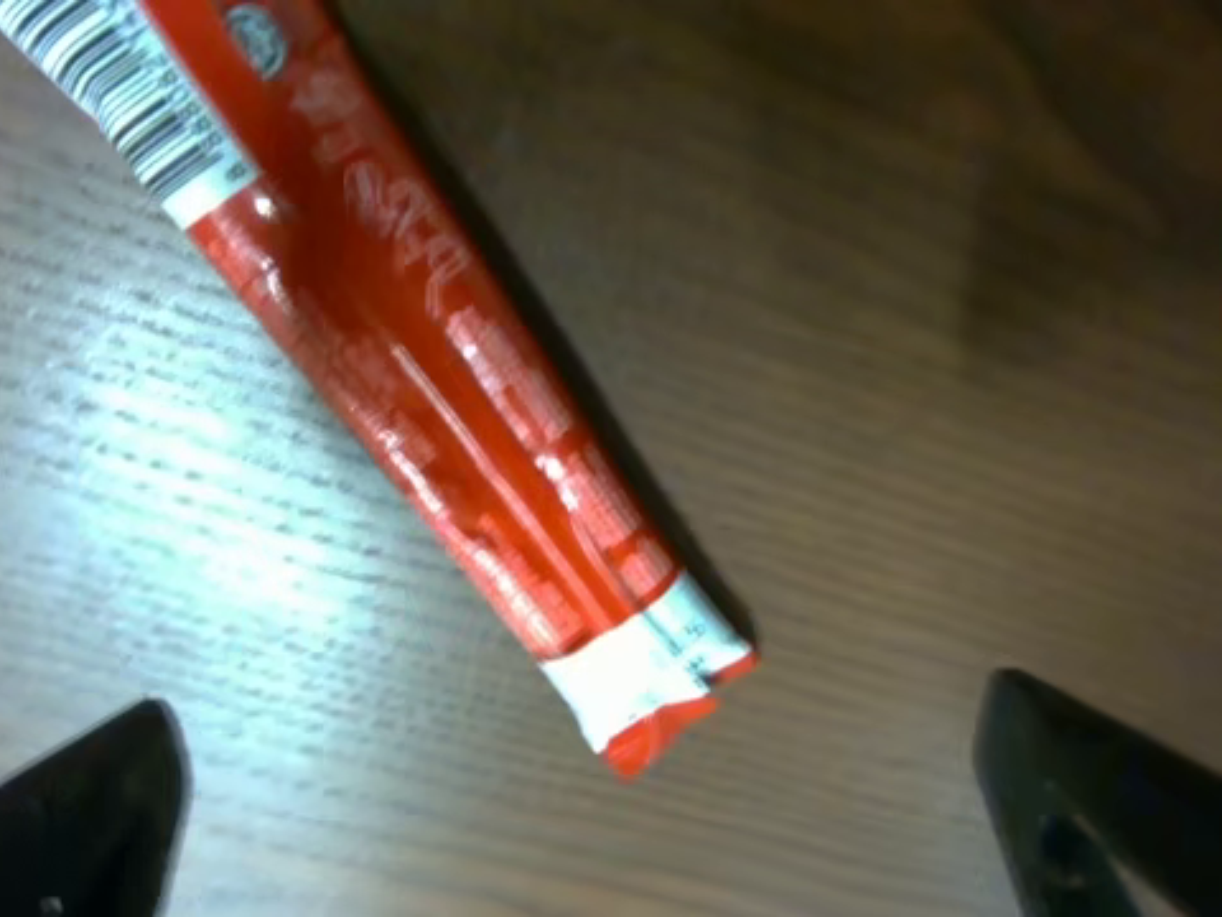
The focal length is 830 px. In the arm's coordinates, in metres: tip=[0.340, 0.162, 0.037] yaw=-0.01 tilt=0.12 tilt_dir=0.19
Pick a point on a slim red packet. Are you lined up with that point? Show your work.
Slim red packet: pixel (220, 87)
Where the gripper would land: (529, 572)
Offset right in the picture ≈ -0.036 m
Offset up in the picture ≈ 0.071 m
Picture right, in the arm's axes = (cos(yaw), sin(yaw)) = (cos(-0.01), sin(-0.01)) = (1.000, -0.010)
Picture up, in the arm's axes = (-sin(yaw), cos(yaw)) = (0.010, 1.000)
Move = offset right * picture right + offset up * picture up = -0.036 * (1.000, -0.010) + 0.071 * (0.010, 1.000) = (-0.035, 0.071) m
Goal = tip + move = (0.340, 0.162) + (-0.035, 0.071) = (0.305, 0.233) m
Length of the move = sqrt((-0.035)^2 + 0.071^2) = 0.079 m
Lined up (within 0.02 m)? 0.079 >= 0.02, so no
